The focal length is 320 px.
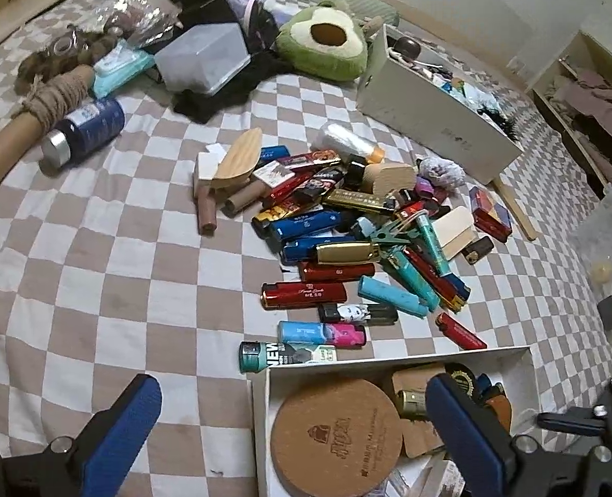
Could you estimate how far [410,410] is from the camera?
0.210 metres

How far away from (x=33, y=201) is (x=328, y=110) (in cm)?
42.0

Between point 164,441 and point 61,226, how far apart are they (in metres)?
0.200

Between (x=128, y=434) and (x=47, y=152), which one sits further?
(x=47, y=152)

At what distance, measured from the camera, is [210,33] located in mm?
332

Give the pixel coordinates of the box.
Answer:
[260, 448]

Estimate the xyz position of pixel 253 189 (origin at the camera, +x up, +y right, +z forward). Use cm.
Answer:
(5.9, -5.1, 31.0)

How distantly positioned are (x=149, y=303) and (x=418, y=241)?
0.922ft

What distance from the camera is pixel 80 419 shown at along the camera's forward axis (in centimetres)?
14.9

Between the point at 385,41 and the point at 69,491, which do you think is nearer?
the point at 69,491

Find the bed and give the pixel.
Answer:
(34, 267)

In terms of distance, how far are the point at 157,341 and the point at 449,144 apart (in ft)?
1.763

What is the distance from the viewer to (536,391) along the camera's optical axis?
26.4 centimetres

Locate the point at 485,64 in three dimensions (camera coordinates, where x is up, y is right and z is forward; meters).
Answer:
(0.890, 0.842, 1.144)

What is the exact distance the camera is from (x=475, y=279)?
384 mm

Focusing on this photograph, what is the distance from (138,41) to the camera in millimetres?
336

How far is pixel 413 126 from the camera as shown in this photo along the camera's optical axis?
0.500 m

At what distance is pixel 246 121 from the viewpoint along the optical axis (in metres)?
0.389

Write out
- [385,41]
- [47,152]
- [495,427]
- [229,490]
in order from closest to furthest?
1. [495,427]
2. [229,490]
3. [47,152]
4. [385,41]
